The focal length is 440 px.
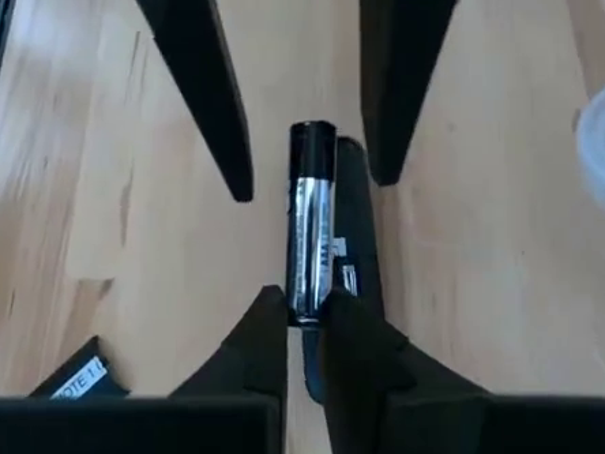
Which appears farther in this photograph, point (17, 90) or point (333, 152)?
point (17, 90)

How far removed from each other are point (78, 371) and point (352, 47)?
0.828ft

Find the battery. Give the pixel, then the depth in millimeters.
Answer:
(304, 282), 95 millimeters

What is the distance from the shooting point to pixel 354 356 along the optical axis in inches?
3.12

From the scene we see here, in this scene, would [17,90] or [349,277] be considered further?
[17,90]

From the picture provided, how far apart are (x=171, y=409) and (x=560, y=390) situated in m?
0.217

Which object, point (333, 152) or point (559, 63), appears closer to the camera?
point (333, 152)

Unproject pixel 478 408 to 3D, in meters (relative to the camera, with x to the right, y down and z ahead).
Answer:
(0.018, 0.018, 0.046)

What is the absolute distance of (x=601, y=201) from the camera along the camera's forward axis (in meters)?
0.222

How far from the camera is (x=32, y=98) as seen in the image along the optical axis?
12.62 inches

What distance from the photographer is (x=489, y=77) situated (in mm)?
253

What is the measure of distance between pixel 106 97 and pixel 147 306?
157 millimetres

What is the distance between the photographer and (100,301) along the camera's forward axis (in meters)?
0.262

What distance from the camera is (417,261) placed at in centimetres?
23.2

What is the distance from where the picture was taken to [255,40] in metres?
0.295

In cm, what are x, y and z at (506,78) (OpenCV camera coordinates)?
(11.0, -8.1, 25.1)

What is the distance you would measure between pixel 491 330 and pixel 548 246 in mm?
49

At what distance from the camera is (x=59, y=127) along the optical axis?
307 millimetres
